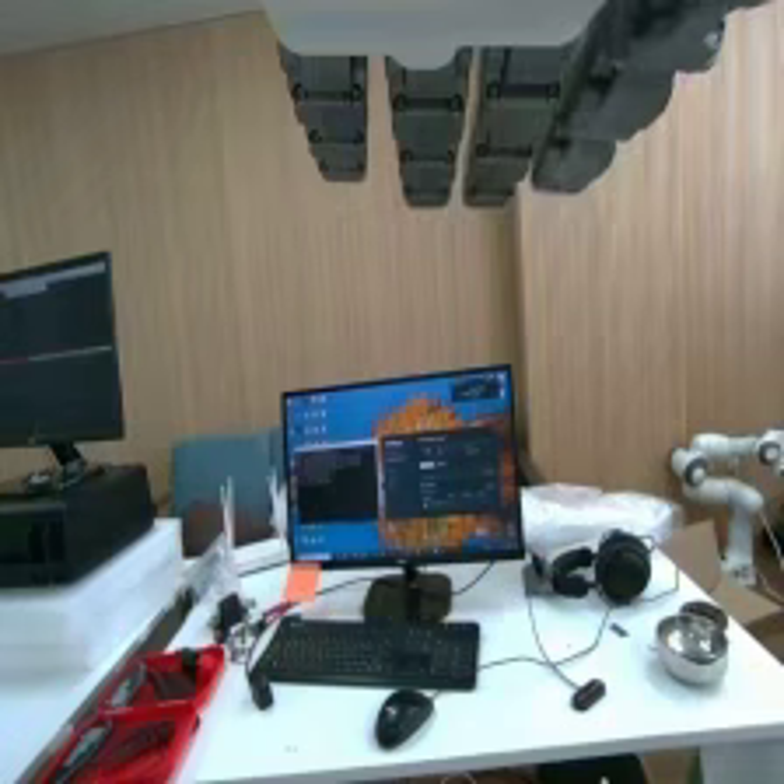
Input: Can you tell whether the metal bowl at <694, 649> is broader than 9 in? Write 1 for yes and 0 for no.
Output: 0
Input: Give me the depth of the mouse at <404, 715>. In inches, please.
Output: Looks like 30.4 in.
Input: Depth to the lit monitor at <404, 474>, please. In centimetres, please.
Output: The lit monitor at <404, 474> sits about 110.5 cm away.
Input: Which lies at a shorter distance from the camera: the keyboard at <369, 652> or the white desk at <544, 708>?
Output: The white desk is closest.
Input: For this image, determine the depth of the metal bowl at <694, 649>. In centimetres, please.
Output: The depth is 80.2 cm.
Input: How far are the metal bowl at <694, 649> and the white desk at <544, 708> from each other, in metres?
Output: Somewhere around 0.267 m.
